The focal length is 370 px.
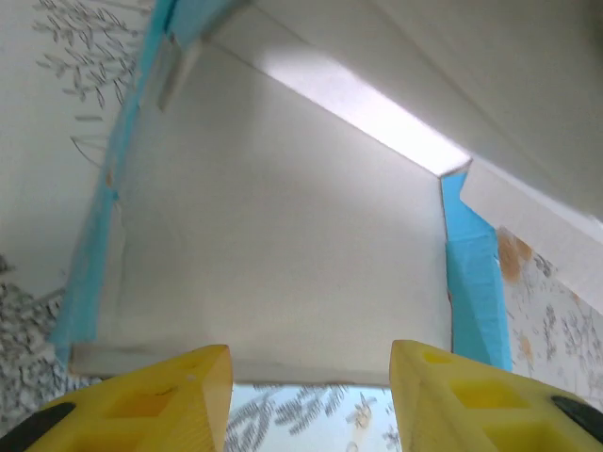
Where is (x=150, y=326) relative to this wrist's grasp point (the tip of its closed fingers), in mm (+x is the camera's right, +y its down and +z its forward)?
(-51, -2, 23)

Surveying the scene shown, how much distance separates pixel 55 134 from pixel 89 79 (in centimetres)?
2.4

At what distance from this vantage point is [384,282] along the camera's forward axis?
0.628ft

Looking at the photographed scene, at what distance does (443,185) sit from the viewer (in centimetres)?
25.0

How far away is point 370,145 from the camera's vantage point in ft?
0.704

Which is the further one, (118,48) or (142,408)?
(118,48)

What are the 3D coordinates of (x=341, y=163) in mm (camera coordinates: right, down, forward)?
(19, -33, 194)

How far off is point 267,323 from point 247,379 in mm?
21

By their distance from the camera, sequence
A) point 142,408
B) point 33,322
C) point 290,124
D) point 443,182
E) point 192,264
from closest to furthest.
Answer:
point 142,408, point 33,322, point 192,264, point 290,124, point 443,182

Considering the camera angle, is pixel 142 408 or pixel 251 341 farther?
pixel 251 341

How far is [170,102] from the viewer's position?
141mm

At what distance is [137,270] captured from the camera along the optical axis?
0.119 meters

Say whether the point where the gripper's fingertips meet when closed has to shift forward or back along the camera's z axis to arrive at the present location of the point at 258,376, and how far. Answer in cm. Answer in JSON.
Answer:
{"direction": "forward", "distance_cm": 4.2}

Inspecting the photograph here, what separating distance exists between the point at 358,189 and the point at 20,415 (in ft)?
0.527

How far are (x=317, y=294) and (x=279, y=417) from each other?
51mm

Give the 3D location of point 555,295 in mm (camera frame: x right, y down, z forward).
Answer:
(228, 62, 330)

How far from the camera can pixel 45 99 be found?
0.115 m

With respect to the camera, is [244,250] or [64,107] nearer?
[64,107]

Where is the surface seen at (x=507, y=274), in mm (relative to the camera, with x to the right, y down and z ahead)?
(156, 37, 281)

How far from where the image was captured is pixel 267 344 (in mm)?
141

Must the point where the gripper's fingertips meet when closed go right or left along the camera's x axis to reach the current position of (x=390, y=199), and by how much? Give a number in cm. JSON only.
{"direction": "right", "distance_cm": 4.8}

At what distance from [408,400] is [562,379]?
29.9 centimetres

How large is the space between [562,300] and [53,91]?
1.324 feet

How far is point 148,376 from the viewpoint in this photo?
7.4 centimetres

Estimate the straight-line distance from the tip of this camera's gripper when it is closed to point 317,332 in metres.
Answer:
0.065

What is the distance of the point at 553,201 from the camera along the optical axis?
7.37 inches

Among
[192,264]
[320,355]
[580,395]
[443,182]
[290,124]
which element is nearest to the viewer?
[192,264]
